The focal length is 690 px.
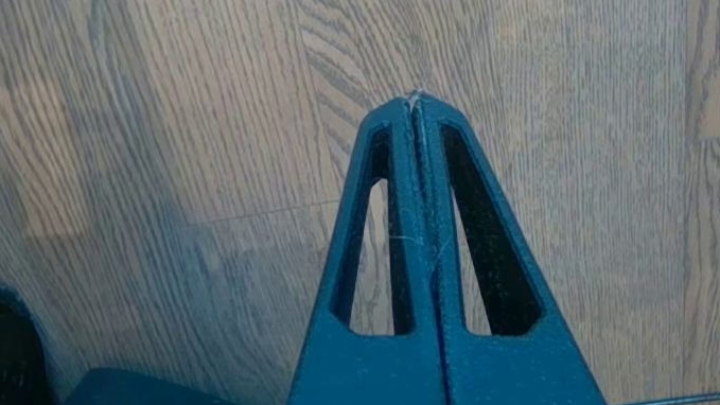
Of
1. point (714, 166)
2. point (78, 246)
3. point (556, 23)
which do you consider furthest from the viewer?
point (78, 246)

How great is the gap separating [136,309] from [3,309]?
98 mm

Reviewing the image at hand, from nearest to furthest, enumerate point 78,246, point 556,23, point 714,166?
point 556,23 → point 714,166 → point 78,246

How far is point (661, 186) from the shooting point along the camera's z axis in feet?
1.62

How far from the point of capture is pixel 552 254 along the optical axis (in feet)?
1.72

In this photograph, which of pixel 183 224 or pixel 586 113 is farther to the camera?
pixel 183 224

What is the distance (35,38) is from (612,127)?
1.318 feet

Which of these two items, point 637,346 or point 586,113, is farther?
point 637,346

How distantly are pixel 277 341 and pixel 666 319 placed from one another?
31.4 centimetres

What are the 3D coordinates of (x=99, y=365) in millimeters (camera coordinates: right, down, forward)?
(-222, 138, 590)

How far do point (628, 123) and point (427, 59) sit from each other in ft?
0.49

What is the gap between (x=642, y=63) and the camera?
0.45 meters

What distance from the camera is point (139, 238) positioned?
1.739ft

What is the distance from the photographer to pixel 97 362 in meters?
0.59

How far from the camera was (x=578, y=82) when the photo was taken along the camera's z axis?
460 millimetres

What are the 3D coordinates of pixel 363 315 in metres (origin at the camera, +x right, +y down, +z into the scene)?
(0.002, 0.090, 0.559)

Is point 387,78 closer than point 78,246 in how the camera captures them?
Yes

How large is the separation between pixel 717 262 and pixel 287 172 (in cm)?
33.3

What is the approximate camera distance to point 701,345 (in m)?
0.56

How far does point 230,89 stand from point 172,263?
0.510ft

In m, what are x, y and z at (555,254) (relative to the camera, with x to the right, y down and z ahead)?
(0.148, 0.040, 0.525)

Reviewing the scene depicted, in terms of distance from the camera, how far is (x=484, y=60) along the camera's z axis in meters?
0.46

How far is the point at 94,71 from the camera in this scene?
18.35 inches
